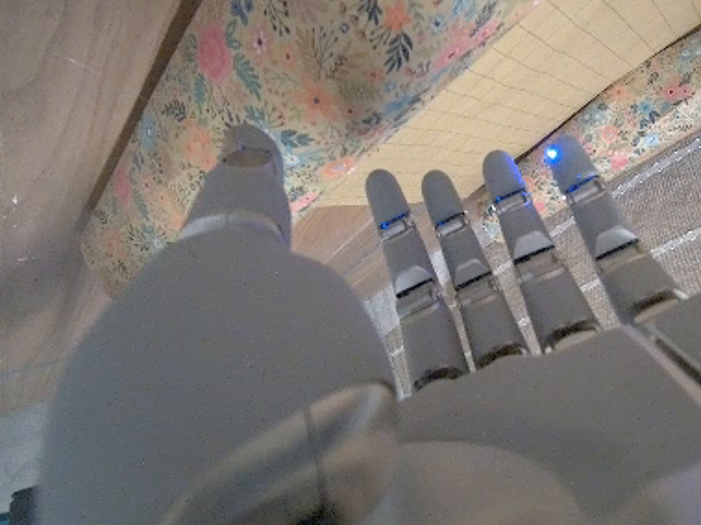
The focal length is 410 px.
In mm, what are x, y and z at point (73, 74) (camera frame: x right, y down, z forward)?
(-136, -88, 238)

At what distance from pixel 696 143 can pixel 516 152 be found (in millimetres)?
263

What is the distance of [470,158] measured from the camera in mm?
516

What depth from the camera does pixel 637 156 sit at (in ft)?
1.595

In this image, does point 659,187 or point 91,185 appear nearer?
point 91,185

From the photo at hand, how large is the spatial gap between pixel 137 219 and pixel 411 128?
0.778 feet

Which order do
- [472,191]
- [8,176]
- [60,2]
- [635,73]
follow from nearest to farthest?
[60,2] < [8,176] < [635,73] < [472,191]

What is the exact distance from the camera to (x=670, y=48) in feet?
1.379

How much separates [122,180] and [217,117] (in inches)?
3.92

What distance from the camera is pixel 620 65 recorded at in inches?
16.72

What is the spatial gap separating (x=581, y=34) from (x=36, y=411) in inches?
38.01

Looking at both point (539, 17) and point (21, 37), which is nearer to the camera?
point (21, 37)

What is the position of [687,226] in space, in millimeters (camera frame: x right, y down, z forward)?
(502, -50, 530)

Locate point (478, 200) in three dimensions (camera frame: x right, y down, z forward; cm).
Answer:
(22.1, -9.8, 67.7)

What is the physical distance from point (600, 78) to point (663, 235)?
276mm

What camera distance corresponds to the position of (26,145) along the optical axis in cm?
27.4

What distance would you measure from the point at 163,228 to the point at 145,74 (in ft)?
0.259

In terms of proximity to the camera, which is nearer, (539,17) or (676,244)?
(539,17)

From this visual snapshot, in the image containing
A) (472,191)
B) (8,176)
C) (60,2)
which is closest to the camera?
(60,2)

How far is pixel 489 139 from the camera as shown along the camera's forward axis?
48.4 cm

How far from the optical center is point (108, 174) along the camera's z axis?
0.319 metres

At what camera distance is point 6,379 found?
2.130 ft

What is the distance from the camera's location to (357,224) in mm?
595
